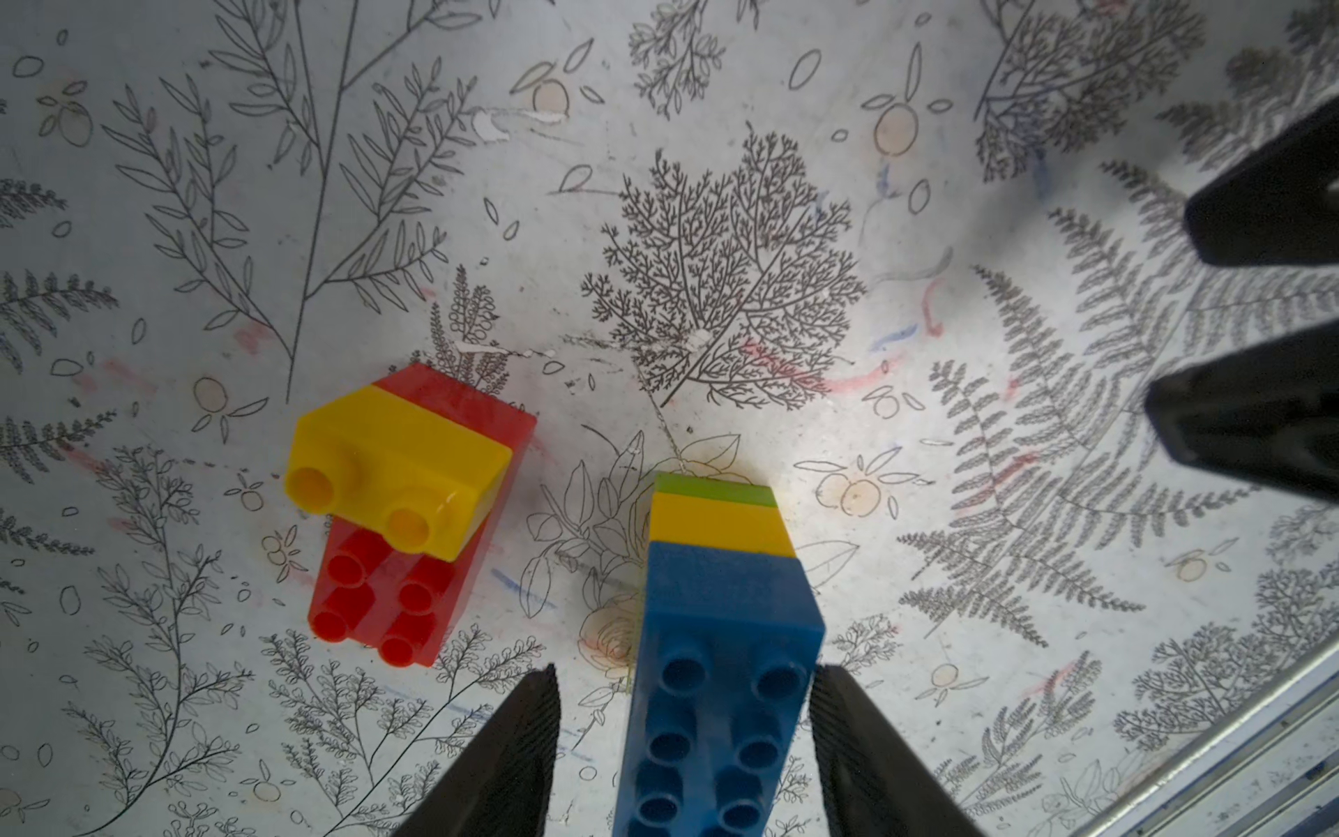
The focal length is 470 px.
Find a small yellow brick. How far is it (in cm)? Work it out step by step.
Position in the image: (717, 526)
Edges: (651, 515), (786, 533)
Size in the image = √((786 - 651)² + (533 - 515)²) = 136 px
True size ≈ 3.0 cm
Distance = focal length · true size / size in the image = 470 · 3.0 / 136 = 10.4 cm
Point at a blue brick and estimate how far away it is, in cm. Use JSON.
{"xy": [725, 651], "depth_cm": 8.0}
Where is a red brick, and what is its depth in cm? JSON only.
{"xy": [392, 601], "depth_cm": 11.2}
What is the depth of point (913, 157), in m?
0.101
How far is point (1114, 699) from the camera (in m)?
0.150
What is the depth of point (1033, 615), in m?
0.139
